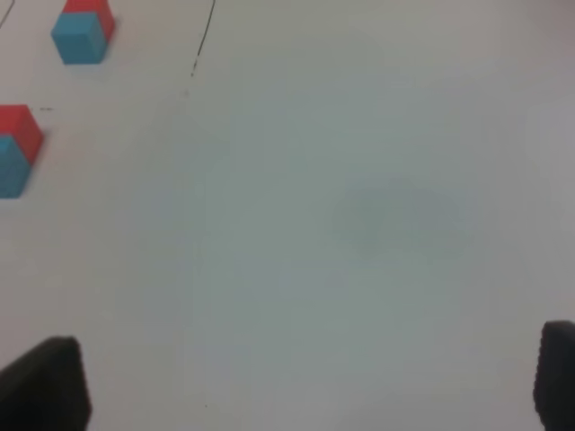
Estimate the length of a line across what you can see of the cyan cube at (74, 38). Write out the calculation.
Actual size ≈ 5.8 cm
Endpoints: (53, 39), (104, 37)
Apparent size = √((104 − 53)² + (39 − 37)²) = 51 px
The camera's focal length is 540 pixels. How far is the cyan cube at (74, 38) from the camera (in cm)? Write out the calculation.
Distance from the camera = focal length × actual size ÷ apparent size = 540 × 5.8 ÷ 51 = 61.4 cm
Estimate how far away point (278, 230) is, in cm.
47.0
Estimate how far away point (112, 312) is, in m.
0.429
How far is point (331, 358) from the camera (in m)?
0.392
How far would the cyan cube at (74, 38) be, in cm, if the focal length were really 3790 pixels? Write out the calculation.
Distance from the camera = focal length × actual size ÷ apparent size = 3790 × 5.8 ÷ 51 = 431.0 cm
